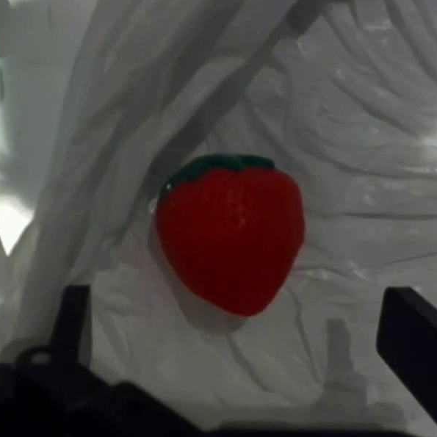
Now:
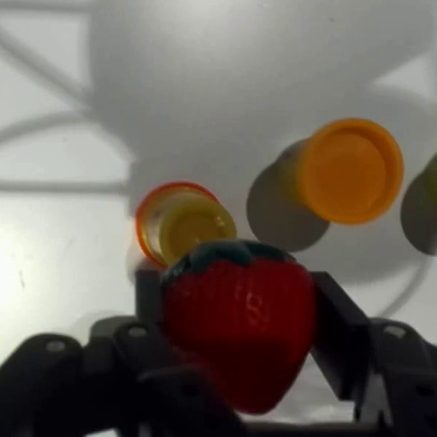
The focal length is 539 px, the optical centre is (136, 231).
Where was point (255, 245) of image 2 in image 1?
moved
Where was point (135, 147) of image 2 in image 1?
out of view
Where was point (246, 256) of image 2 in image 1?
moved
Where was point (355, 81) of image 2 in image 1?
out of view
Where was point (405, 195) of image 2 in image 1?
out of view
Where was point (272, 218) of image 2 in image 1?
out of view
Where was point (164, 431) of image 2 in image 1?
on the gripper
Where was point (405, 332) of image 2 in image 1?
on the gripper
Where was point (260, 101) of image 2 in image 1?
out of view
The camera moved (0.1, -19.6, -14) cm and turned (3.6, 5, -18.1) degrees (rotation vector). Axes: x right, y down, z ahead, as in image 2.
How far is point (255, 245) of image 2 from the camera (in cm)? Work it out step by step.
Match in image 1: it moved, so can't triangulate
Depth ≈ 15.7 cm
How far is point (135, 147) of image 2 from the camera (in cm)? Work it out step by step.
Match in image 1: out of view, so can't triangulate
Depth ≈ 30.1 cm
